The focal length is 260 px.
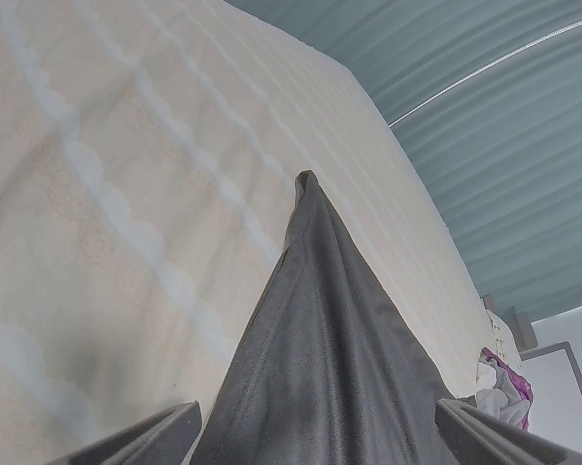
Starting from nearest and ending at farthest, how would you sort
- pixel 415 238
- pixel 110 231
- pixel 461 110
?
pixel 110 231 → pixel 415 238 → pixel 461 110

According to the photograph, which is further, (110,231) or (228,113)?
(228,113)

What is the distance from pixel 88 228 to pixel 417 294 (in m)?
0.432

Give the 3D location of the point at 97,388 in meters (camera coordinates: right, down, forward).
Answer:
(-0.082, 0.059, 0.081)

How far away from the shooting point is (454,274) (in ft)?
2.541

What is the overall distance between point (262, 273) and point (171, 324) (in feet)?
0.245

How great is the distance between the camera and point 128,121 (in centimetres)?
15.5

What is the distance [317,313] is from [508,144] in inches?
62.59

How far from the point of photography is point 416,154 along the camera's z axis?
1.381 m

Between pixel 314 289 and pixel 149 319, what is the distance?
4.99 inches

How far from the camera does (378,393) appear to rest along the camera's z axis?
192mm

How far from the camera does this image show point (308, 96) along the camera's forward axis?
45.3 centimetres

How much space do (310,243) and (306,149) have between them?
5.91 inches

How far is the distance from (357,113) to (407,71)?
851mm

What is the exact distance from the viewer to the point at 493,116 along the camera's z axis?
111.5 centimetres

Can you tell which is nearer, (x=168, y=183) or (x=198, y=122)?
(x=168, y=183)

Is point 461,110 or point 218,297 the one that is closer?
point 218,297

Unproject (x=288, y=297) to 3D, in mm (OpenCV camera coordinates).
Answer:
(-2, 45, 179)

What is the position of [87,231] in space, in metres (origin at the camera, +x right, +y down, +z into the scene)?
(-0.098, -0.005, 0.109)

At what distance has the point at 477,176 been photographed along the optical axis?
1263mm

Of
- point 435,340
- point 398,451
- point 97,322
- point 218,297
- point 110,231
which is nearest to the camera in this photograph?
point 97,322

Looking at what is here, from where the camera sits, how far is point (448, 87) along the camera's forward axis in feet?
3.856

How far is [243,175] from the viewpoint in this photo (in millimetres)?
214
